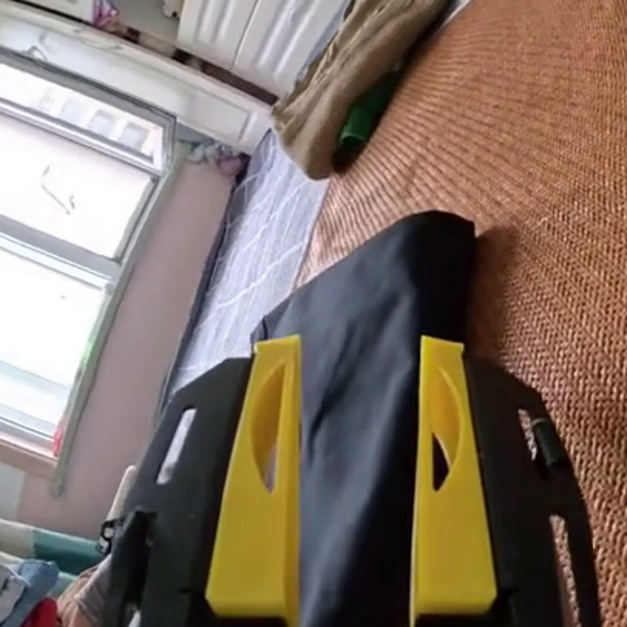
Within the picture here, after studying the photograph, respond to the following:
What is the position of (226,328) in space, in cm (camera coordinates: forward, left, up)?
(110.5, 22.4, -3.5)

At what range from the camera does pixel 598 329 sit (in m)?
0.140

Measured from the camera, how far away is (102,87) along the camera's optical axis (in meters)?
1.628

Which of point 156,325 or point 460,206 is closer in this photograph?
point 460,206

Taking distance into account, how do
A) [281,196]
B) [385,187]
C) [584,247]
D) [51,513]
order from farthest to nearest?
1. [51,513]
2. [281,196]
3. [385,187]
4. [584,247]

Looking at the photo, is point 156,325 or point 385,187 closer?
point 385,187

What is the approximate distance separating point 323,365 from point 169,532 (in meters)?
0.206

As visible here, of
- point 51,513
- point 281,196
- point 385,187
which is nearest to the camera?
point 385,187

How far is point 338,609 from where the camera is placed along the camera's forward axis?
0.553 feet

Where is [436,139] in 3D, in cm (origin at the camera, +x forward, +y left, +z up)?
(35.8, -10.4, 15.5)

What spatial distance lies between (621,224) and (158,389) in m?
1.982

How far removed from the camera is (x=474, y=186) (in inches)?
10.58

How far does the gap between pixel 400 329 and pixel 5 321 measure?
7.963ft

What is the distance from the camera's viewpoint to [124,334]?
1.900 metres

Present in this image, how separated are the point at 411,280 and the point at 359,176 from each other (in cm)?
33.2

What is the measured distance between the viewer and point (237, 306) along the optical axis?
3.491 feet

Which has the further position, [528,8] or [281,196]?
[281,196]

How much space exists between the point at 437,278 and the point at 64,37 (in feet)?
6.351

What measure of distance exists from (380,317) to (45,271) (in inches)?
93.73

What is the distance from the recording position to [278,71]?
1465 millimetres

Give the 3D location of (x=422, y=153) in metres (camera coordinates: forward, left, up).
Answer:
(0.373, -0.095, 0.147)

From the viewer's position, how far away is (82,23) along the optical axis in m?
1.371

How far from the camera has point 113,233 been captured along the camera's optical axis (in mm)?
2213
